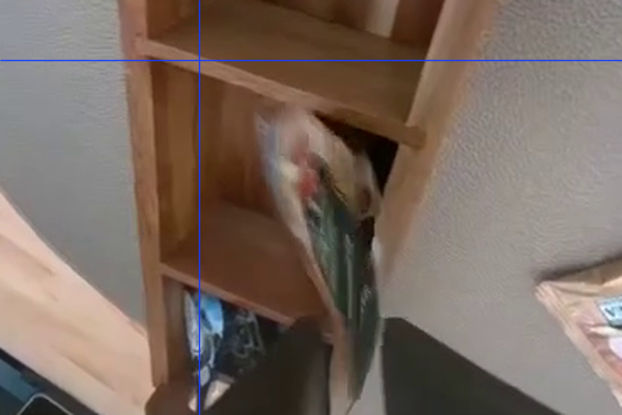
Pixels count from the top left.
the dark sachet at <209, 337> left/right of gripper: left
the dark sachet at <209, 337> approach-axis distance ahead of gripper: 3.2 inches
